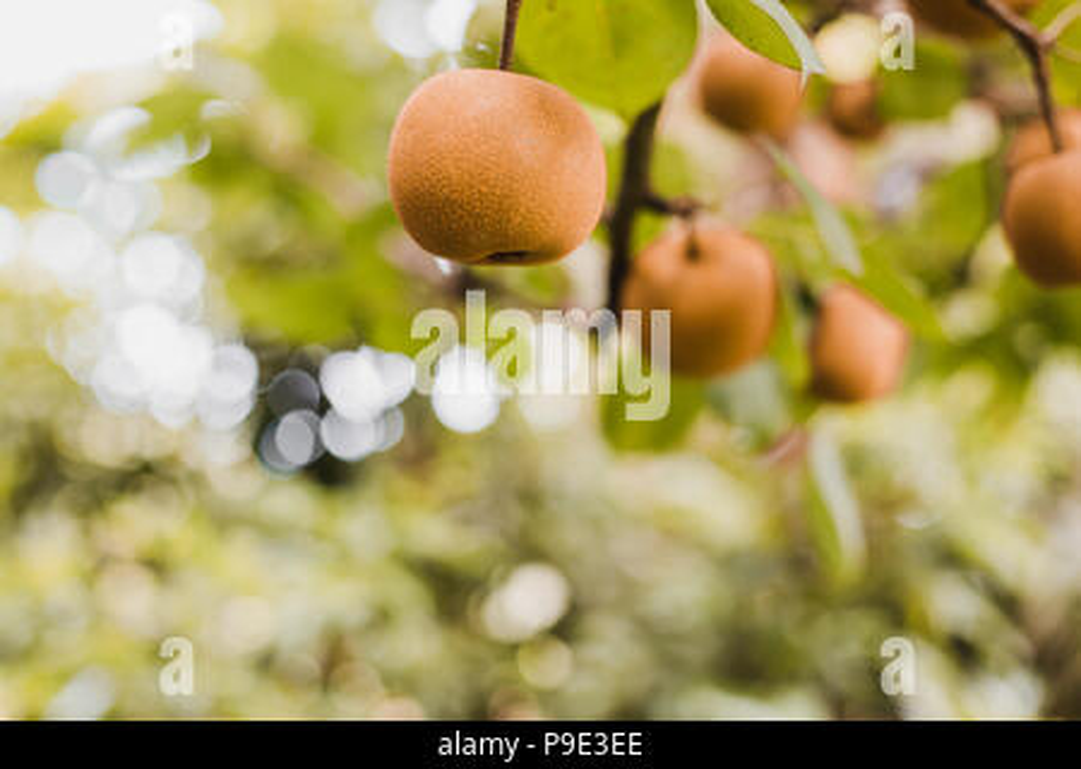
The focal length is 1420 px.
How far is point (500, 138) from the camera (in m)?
0.494
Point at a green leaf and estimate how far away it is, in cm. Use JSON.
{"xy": [834, 510], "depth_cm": 91.0}
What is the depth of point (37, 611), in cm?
113.7
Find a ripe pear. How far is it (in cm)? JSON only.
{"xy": [496, 169], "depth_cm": 49.5}
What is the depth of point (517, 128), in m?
0.495
